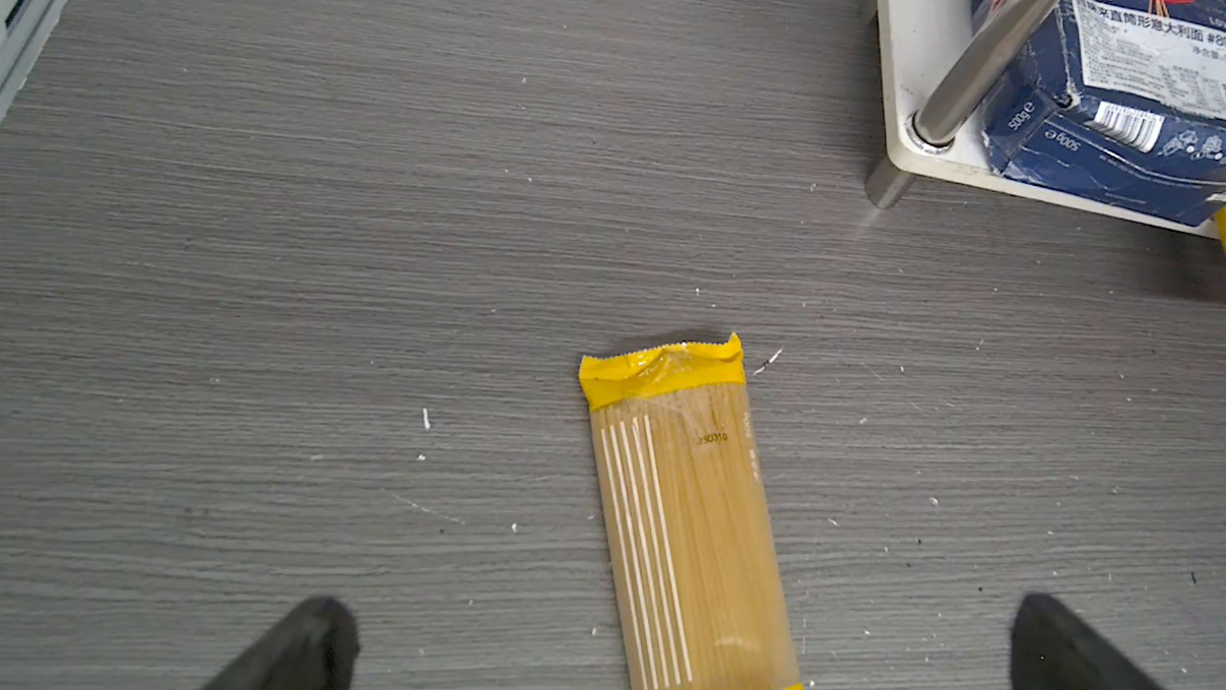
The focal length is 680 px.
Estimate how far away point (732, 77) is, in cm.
48.8
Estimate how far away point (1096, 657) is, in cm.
7.5
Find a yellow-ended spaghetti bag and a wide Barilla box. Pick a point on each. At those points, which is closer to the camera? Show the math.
Yellow-ended spaghetti bag: at (697, 579), depth ≈ 30.4 cm
Wide Barilla box: at (1138, 114), depth ≈ 35.0 cm
Depths: 30.4 < 35.0
Answer: yellow-ended spaghetti bag
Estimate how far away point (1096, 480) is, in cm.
39.9
